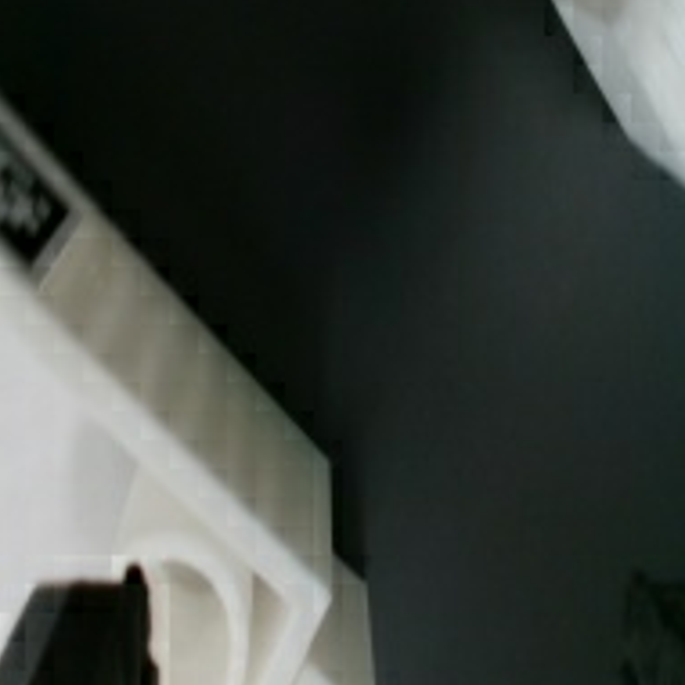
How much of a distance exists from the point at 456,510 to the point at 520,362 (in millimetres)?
30

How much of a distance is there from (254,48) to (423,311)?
0.055 meters

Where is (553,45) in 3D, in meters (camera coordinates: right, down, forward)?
(0.049, -0.039, 0.131)

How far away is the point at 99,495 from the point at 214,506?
4.5 cm

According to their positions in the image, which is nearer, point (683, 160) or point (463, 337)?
point (683, 160)

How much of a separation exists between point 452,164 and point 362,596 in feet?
0.233

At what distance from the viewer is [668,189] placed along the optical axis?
0.461 feet

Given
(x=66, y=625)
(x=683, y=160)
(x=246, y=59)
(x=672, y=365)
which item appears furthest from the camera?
(x=672, y=365)

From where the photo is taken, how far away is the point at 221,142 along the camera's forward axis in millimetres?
132

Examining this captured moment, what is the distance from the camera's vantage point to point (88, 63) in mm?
127

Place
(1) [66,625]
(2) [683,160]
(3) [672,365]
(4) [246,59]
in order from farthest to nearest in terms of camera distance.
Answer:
(3) [672,365] > (4) [246,59] > (2) [683,160] > (1) [66,625]

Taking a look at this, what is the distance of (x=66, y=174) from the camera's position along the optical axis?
13.2 cm

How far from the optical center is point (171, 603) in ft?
0.467

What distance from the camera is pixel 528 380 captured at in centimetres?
15.1

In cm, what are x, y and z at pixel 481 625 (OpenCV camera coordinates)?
(4.1, 4.7, 17.0)

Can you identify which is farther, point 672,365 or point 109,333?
point 672,365

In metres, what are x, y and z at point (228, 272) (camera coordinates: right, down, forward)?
(-0.028, -0.010, 0.140)

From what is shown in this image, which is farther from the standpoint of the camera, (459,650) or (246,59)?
(459,650)

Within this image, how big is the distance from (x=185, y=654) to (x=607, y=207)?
0.121 meters

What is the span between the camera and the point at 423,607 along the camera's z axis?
0.167 m

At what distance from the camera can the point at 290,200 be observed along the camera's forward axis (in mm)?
136

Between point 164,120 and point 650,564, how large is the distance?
0.151 m

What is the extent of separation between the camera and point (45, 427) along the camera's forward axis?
145mm
